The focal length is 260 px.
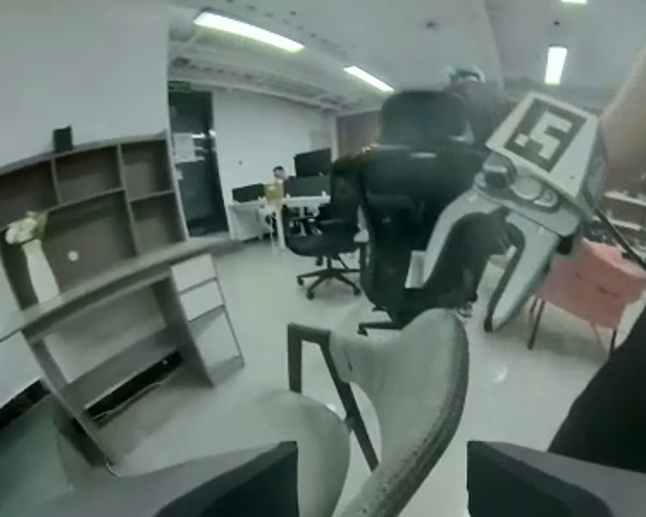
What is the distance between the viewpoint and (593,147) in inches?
5.22

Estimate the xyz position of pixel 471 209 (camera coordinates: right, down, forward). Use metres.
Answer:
(0.136, -0.052, 0.223)

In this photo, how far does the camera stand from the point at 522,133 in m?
0.178

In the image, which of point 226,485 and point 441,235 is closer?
point 226,485

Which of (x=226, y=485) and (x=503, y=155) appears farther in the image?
(x=503, y=155)

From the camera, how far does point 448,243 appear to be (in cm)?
22.9

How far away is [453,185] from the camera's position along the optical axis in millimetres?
854

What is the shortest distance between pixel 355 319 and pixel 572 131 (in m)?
1.778

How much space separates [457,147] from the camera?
81.9cm

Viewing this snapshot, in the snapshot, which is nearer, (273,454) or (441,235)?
(273,454)

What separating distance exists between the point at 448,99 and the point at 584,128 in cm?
84.3

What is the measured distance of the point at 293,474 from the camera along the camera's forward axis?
2.68 inches

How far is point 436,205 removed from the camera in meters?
0.912

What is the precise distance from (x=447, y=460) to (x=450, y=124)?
4.063 ft

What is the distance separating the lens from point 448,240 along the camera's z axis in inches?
9.02

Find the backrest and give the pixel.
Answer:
[393, 442]

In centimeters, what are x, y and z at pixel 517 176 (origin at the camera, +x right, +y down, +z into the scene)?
(16.0, -8.0, 18.6)

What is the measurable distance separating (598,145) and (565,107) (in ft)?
0.142
